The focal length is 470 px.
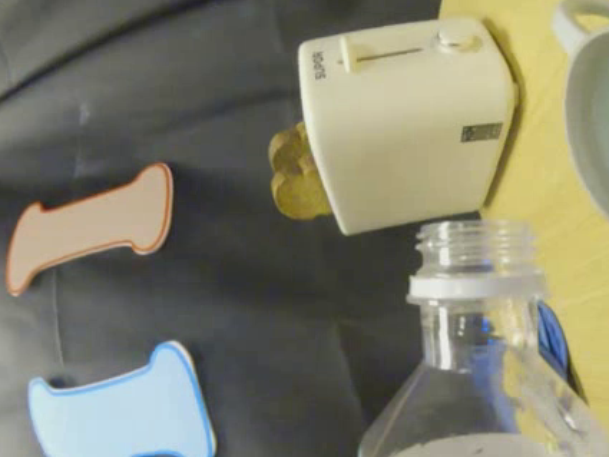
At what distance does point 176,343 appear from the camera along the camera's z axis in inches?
21.14

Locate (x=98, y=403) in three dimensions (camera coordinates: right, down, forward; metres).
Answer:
(-0.296, 0.233, 0.531)

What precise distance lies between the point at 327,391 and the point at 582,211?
1.144 ft

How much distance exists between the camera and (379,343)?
495mm

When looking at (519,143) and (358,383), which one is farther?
(358,383)

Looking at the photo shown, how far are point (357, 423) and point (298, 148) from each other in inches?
13.06

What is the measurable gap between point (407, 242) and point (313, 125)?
255 millimetres

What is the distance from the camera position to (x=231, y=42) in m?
0.69

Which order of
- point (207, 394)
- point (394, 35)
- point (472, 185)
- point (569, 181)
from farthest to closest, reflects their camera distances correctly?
1. point (207, 394)
2. point (472, 185)
3. point (394, 35)
4. point (569, 181)

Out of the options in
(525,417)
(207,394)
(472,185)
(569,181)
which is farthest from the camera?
(207,394)

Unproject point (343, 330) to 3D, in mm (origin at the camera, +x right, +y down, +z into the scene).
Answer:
(41, 130, 508)

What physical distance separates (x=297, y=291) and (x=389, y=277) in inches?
4.32

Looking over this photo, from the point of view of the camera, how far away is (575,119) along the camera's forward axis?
0.435 feet

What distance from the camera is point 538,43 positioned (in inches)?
10.88

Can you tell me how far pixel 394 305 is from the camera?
1.669 ft

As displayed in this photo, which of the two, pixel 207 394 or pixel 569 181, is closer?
pixel 569 181

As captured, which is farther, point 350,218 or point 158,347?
point 158,347

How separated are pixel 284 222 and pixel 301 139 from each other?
186 mm

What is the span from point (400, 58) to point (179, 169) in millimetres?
408

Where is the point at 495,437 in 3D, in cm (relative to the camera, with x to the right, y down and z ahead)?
(3.7, 4.9, 7.9)

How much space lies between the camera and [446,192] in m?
0.44

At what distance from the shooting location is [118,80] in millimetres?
743

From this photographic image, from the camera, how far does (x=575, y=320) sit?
0.32 metres
